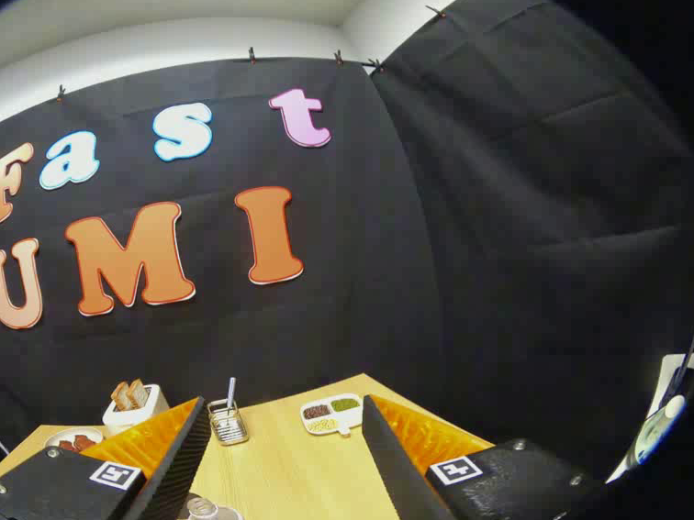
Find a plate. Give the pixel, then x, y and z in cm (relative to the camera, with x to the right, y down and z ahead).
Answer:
(74,441), at (-65.0, 52.7, 37.0)

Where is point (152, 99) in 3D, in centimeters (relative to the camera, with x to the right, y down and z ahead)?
(-59.9, -64.3, 71.1)

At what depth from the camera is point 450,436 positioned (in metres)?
0.098

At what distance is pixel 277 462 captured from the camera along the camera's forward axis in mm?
457

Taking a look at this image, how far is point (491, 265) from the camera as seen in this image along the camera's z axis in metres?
0.884

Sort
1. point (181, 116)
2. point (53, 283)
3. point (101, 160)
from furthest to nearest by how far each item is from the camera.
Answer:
1. point (181, 116)
2. point (101, 160)
3. point (53, 283)

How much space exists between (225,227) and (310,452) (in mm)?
666

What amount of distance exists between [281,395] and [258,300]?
333 millimetres

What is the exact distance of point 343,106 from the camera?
39.87 inches

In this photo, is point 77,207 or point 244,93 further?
point 244,93

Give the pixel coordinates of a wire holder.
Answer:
(228, 422)

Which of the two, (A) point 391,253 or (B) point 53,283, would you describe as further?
(A) point 391,253

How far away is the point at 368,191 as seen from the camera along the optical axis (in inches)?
38.20

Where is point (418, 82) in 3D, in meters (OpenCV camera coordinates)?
(0.337, -0.831, 1.015)

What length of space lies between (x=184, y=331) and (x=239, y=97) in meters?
0.876

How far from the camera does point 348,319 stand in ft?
2.874

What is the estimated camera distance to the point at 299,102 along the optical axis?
930mm

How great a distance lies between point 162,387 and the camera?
0.635 m

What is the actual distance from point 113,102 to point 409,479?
120.5 centimetres
